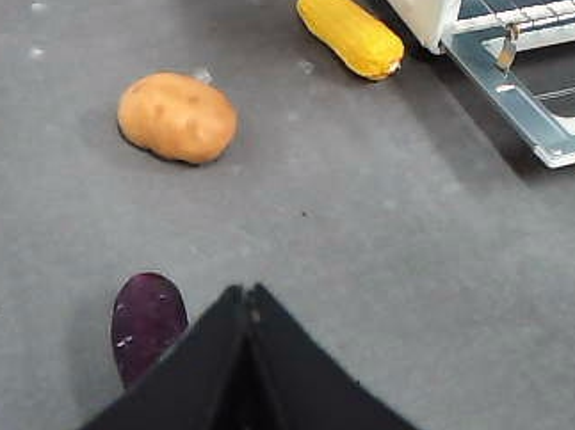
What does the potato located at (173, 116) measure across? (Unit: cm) About 6.1 centimeters
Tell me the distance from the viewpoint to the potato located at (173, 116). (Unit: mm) About 566 millimeters
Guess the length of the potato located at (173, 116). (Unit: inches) About 3.5 inches
